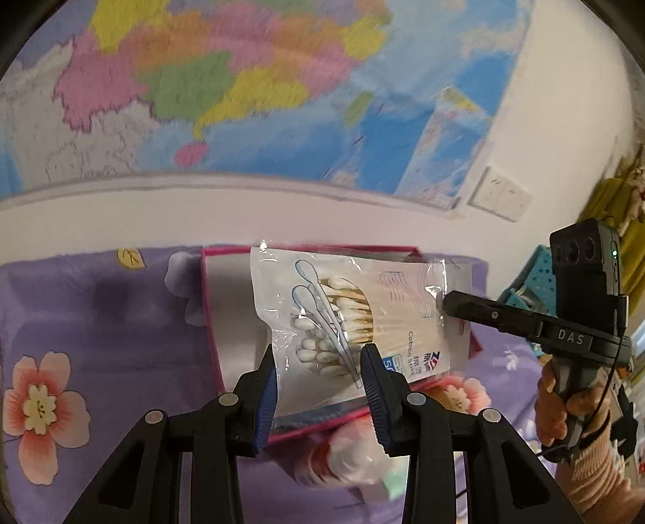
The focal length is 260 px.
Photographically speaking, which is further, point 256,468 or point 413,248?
point 413,248

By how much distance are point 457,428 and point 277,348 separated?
79 mm

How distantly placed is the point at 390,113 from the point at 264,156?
0.159 metres

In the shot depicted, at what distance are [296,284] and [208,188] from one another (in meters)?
0.209

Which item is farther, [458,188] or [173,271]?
[458,188]

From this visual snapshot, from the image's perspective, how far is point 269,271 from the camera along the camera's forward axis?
115 millimetres

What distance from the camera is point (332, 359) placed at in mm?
115

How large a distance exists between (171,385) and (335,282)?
0.710 ft

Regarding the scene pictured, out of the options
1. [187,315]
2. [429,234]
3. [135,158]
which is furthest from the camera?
[429,234]

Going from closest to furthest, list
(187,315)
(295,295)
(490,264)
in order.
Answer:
(295,295), (187,315), (490,264)

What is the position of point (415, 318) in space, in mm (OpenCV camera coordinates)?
(60, 35, 154)

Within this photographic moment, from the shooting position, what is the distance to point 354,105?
0.820 feet

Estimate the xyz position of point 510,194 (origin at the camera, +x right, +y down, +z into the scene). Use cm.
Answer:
(40.6, -15.7, 43.6)

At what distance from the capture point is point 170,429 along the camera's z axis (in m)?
0.060

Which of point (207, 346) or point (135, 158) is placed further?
point (207, 346)

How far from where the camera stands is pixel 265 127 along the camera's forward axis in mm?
239

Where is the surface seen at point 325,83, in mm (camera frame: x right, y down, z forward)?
(3, -189, 224)

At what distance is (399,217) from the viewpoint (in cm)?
39.3

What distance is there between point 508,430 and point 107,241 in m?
0.392

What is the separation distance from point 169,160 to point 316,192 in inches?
7.14

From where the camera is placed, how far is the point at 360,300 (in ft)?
0.433

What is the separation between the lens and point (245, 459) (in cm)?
17.8

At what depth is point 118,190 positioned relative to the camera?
0.703 feet
